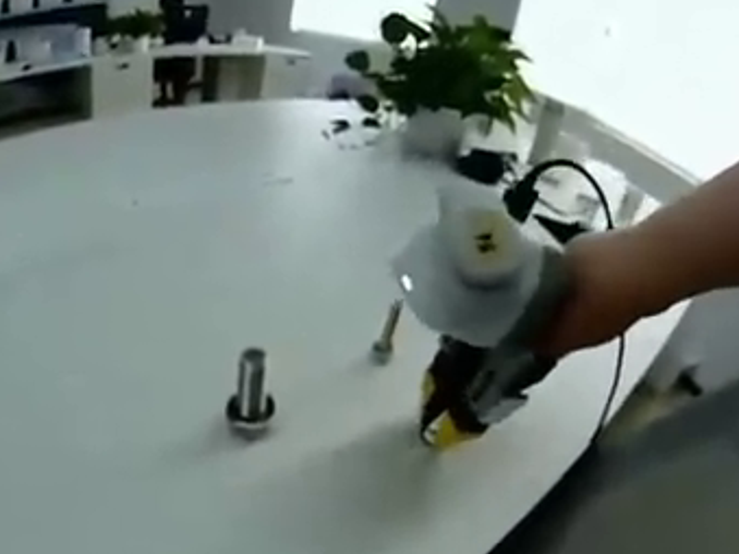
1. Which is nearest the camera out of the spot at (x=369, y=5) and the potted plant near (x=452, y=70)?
potted plant near (x=452, y=70)
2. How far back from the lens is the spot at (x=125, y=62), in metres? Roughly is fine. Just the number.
2.36
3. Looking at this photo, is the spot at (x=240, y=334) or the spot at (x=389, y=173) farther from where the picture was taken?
spot at (x=389, y=173)
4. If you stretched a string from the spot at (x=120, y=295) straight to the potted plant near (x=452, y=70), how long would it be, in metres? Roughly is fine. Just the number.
0.84
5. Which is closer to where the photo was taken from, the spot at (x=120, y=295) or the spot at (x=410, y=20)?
spot at (x=120, y=295)
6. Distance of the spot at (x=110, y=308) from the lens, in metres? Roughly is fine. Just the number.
0.39
